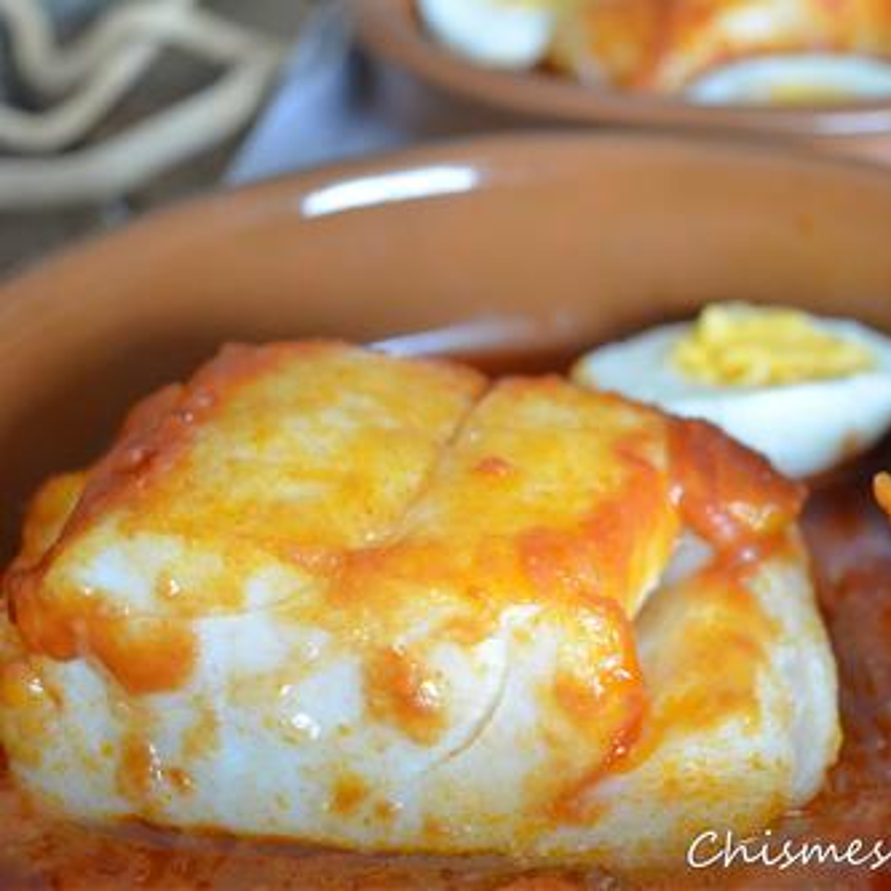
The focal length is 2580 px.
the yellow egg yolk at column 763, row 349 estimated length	3.2 centimeters.
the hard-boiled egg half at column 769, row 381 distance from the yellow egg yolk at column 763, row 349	0.7 centimeters.
